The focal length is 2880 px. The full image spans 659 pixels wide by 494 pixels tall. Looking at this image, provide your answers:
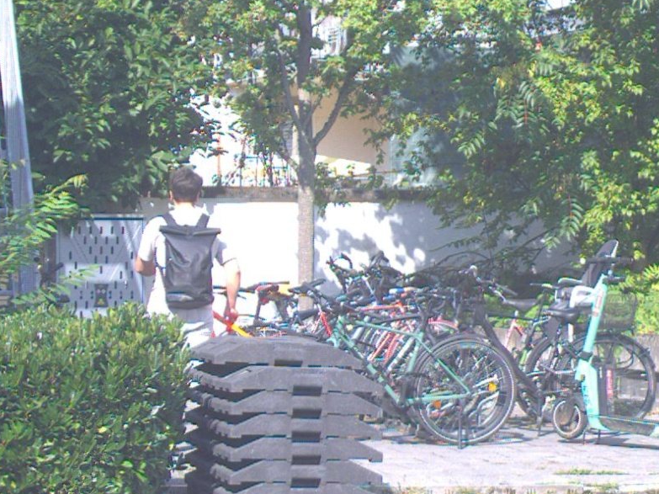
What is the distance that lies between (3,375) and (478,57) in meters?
12.7

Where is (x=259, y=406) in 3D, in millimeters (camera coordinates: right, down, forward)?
(-349, 793, 14484)

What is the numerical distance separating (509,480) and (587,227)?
7.68m

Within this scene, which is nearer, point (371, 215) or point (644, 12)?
point (644, 12)

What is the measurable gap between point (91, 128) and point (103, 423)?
12432mm

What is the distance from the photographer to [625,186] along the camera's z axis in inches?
953

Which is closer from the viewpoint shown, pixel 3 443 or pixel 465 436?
pixel 3 443

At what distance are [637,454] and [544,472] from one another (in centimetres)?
146

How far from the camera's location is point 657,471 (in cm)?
1711

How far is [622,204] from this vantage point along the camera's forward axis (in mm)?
23807

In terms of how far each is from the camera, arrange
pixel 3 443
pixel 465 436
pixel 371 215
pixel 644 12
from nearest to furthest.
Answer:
pixel 3 443 → pixel 465 436 → pixel 644 12 → pixel 371 215

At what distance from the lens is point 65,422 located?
13.7 m

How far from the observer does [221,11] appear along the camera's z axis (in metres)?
27.1

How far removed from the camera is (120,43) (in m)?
26.7

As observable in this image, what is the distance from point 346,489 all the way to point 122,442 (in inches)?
48.9

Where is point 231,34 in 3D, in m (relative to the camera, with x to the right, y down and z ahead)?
(-0.93, -1.99, 27.20)

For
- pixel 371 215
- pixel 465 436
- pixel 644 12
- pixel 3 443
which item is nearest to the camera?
pixel 3 443

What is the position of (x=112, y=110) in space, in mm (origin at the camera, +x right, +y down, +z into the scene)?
(-1970, -1231, 26171)

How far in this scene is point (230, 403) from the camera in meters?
15.1

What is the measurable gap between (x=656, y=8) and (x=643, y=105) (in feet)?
3.27

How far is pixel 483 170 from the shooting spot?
28331 millimetres

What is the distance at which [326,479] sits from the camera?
14.4 metres
